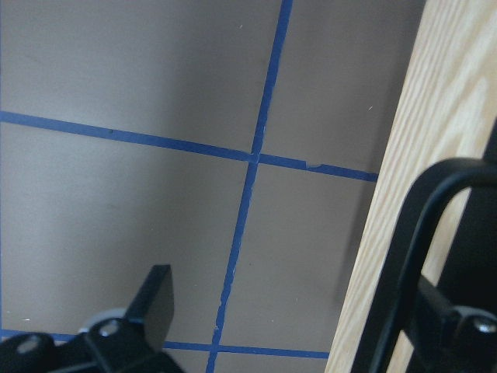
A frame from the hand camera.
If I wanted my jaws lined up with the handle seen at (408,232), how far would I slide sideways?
4 cm right
